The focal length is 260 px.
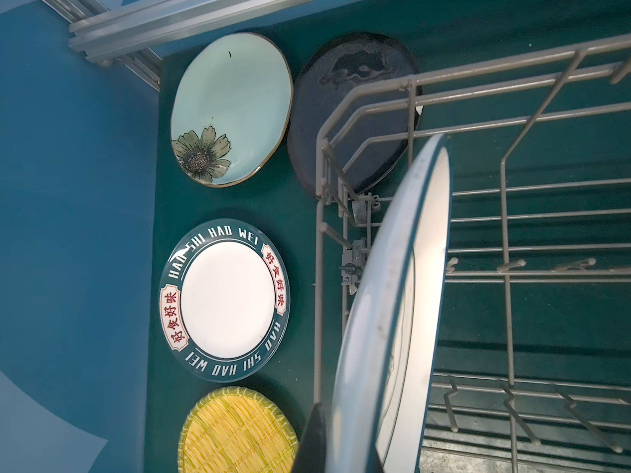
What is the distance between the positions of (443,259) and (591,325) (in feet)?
0.702

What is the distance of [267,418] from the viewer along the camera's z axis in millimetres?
313

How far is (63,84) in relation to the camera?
0.393m

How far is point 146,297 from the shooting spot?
437 mm

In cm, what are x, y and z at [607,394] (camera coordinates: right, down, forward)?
(27.1, 13.5, 21.5)

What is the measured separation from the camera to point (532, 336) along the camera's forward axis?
0.242 meters

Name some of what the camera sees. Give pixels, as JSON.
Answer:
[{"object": "black plate", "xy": [353, 110]}]

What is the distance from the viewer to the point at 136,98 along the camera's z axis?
469mm

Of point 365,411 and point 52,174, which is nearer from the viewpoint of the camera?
point 365,411

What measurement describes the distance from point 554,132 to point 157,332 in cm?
55.1

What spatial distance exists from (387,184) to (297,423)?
0.963 ft

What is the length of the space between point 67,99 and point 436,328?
51.8 cm

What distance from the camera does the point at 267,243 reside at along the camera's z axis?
1.115 feet

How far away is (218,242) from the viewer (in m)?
0.379

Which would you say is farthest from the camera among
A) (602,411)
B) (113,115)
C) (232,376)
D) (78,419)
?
(113,115)

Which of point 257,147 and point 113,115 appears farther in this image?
point 113,115

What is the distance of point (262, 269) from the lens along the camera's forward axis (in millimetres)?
351

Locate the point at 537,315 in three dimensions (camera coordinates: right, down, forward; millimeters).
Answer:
(221, 73, 243)
